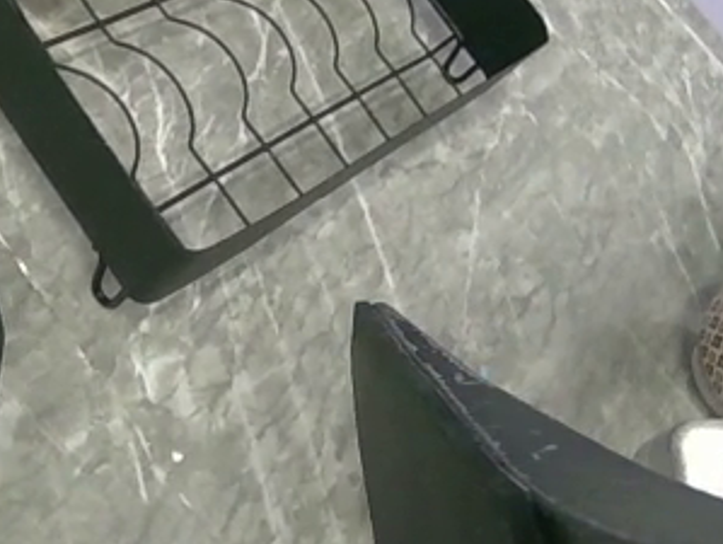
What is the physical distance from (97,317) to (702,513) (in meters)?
0.337

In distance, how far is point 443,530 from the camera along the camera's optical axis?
3.90 inches

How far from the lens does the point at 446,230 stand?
52.1 centimetres

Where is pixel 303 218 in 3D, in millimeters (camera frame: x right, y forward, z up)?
(-30, 469, 27)

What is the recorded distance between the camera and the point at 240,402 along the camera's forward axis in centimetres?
41.0

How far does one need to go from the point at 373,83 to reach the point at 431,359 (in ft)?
1.319

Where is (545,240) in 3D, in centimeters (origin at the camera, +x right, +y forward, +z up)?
(10.2, 56.1, 1.9)

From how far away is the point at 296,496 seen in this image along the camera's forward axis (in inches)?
16.09

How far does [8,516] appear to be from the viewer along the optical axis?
33.7 cm

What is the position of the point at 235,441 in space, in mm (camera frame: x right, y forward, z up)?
(-54, 402, -71)

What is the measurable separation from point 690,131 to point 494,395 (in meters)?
0.631

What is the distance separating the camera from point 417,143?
21.09 inches

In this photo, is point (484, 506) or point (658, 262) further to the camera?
point (658, 262)

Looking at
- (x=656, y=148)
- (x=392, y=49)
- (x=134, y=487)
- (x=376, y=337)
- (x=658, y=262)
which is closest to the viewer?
(x=376, y=337)

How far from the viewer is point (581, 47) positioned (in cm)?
66.4

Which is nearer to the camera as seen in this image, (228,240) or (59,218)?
(228,240)

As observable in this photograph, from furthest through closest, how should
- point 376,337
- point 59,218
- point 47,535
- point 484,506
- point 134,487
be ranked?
point 59,218 > point 134,487 > point 47,535 > point 376,337 > point 484,506

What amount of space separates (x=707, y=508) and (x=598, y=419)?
0.461m

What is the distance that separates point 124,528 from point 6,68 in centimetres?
18.4

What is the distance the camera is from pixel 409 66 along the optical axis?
531 millimetres

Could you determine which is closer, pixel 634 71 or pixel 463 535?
pixel 463 535

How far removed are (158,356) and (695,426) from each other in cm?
23.6

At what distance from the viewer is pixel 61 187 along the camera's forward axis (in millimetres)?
365
